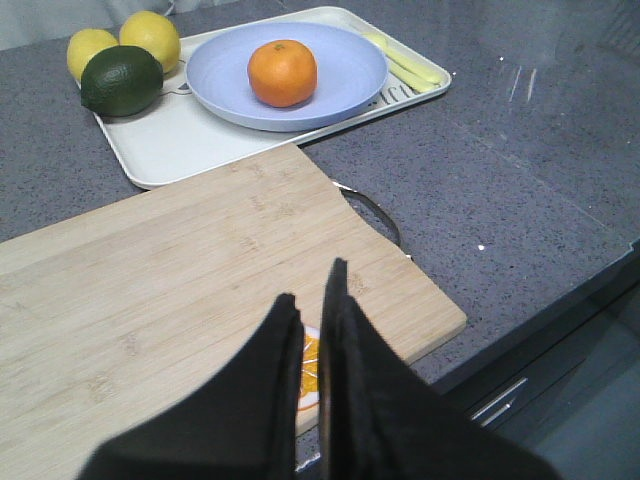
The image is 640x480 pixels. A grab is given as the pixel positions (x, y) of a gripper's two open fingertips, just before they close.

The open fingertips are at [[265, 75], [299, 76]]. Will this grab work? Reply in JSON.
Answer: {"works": false, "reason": "too_narrow"}

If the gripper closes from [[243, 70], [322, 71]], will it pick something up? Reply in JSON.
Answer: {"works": true}

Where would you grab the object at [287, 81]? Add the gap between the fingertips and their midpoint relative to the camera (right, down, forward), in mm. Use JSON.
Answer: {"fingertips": [[242, 82], [322, 71]], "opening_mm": 88, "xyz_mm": [-40, -148, 518]}

